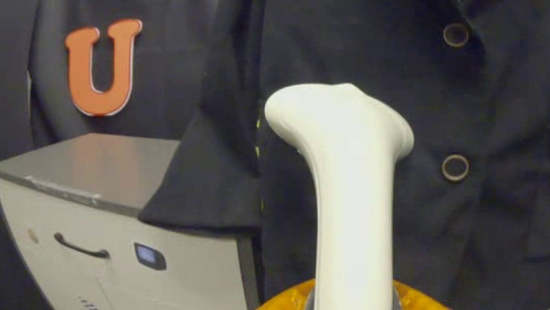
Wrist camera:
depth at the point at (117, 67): 0.79 m.
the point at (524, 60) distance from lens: 0.20 m.
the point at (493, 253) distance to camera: 0.23 m.
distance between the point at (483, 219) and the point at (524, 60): 0.16 m.
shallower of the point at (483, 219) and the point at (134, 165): The point at (483, 219).
